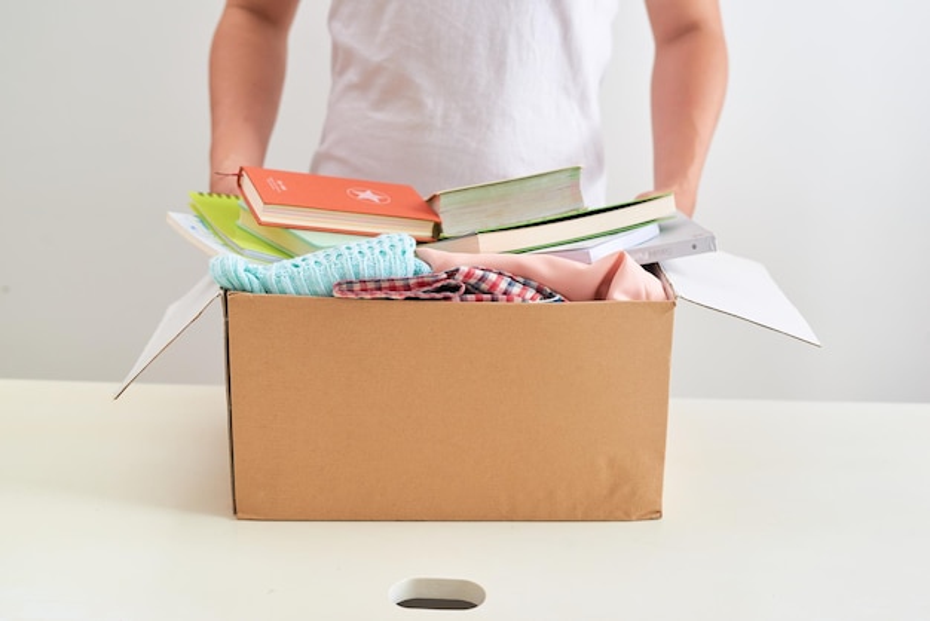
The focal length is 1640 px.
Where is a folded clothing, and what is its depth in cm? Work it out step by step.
Pixel: (565, 272)
Endpoints: (416, 251), (663, 287)
Size in the image = √((663 − 416)² + (287 − 251)²) = 250 px
Real size ≈ 21.9 cm
Depth = focal length × real size / size in the image = 1640 × 21.9 / 250 = 143.7 cm
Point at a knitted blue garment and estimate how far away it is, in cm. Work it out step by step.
Pixel: (323, 266)
Endpoints: (213, 278), (427, 263)
Size in the image = √((427 − 213)² + (278 − 263)²) = 215 px
Real size ≈ 18.3 cm
Depth = focal length × real size / size in the image = 1640 × 18.3 / 215 = 139.6 cm
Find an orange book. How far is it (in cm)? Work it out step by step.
Pixel: (336, 204)
Endpoints: (239, 187), (439, 219)
Size in the image = √((439 − 239)² + (219 − 187)²) = 203 px
Real size ≈ 18.9 cm
Depth = focal length × real size / size in the image = 1640 × 18.9 / 203 = 152.7 cm
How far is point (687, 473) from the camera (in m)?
1.59
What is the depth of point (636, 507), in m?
1.47
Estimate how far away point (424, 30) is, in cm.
198.9
